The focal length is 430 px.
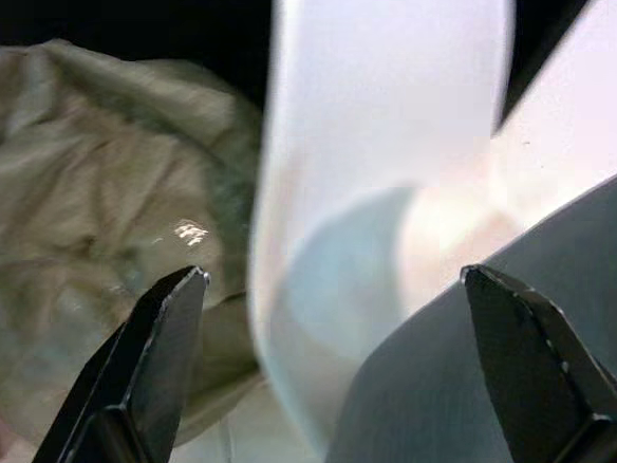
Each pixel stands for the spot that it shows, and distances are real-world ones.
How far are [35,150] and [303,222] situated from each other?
0.228 m

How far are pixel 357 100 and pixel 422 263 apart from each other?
25.8 centimetres

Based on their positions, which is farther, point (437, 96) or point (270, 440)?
point (270, 440)

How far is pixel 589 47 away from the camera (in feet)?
1.936

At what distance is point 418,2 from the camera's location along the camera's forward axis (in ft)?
1.313

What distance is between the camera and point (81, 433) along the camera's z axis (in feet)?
0.208

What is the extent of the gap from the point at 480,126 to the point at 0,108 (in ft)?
1.660

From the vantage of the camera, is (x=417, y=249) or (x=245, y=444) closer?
(x=417, y=249)

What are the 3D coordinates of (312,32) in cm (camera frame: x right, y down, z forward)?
(0.3, -14.5, 31.7)

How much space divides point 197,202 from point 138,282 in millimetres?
109

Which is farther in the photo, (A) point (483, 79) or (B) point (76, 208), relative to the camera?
(A) point (483, 79)

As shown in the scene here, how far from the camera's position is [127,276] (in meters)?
0.471

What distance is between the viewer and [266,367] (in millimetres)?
410

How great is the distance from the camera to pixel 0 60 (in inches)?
14.71

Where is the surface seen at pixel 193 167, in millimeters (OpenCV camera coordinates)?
(-116, -65, 440)

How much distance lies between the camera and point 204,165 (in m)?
0.443

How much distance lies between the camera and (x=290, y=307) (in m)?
0.436

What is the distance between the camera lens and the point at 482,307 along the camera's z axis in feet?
0.339

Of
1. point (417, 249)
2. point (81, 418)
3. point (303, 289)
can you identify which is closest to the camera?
point (81, 418)

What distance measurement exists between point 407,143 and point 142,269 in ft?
1.020

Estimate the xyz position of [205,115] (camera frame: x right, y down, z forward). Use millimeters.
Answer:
(-88, -99, 373)

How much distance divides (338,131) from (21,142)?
10.14 inches

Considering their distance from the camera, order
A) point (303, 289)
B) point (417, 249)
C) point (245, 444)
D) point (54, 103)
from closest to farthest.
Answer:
point (54, 103), point (303, 289), point (417, 249), point (245, 444)
